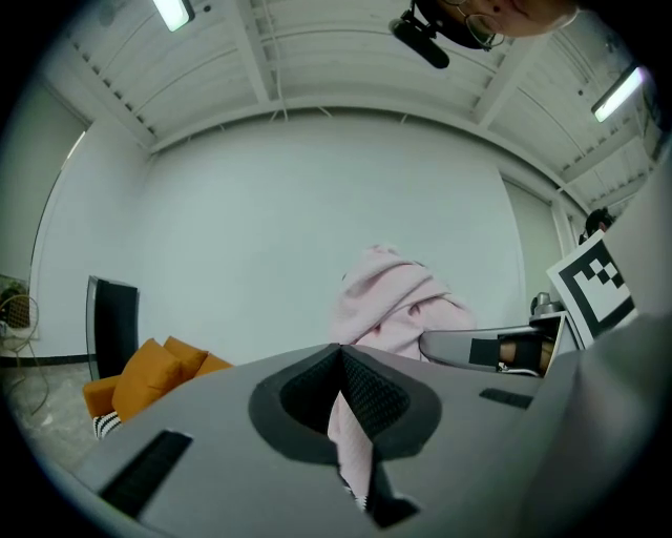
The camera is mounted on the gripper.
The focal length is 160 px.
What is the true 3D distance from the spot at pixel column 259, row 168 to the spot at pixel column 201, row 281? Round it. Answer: 0.90 m
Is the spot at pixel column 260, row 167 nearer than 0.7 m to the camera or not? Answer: No
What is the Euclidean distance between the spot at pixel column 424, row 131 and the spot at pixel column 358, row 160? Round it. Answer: 0.77 m
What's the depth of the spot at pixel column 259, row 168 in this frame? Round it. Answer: 1.01 m
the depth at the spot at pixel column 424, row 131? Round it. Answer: 1.05 m
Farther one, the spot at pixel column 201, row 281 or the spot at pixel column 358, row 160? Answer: The spot at pixel column 358, row 160
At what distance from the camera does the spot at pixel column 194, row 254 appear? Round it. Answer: 0.88 m
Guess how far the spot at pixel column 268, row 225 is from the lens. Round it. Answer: 0.91 m
